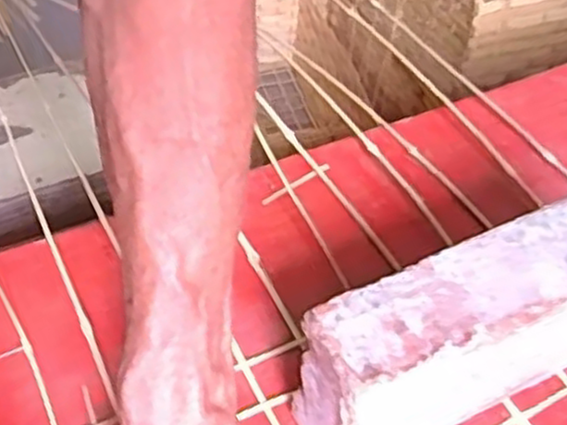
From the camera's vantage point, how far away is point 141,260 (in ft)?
1.012

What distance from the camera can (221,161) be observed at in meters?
0.299

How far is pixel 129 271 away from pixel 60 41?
138.2 centimetres

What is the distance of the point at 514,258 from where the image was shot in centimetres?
41.1

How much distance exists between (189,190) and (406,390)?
0.509 feet

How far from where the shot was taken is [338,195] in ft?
1.917

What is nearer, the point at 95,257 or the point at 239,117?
the point at 239,117

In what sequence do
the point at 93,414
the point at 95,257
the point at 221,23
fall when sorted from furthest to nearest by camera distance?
the point at 95,257, the point at 93,414, the point at 221,23

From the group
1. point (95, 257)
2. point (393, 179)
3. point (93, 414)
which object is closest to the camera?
point (93, 414)

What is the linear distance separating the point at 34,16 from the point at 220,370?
1.470m

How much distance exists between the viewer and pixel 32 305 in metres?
0.499

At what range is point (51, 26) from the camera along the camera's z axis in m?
1.587

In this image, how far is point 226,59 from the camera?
11.17 inches

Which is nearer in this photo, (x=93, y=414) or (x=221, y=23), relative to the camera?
(x=221, y=23)

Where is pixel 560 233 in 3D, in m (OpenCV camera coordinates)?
(0.142, 0.008, 0.425)

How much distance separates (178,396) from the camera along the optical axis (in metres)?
0.324

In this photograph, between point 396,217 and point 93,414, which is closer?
point 93,414

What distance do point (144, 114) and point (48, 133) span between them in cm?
57.0

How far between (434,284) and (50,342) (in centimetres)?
25.0

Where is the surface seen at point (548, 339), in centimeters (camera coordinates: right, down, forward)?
(13.6, 6.5, 43.6)

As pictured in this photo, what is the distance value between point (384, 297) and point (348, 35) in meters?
0.935

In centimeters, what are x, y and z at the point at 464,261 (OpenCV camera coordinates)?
(9.0, 2.3, 41.0)

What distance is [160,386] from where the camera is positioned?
32.2cm
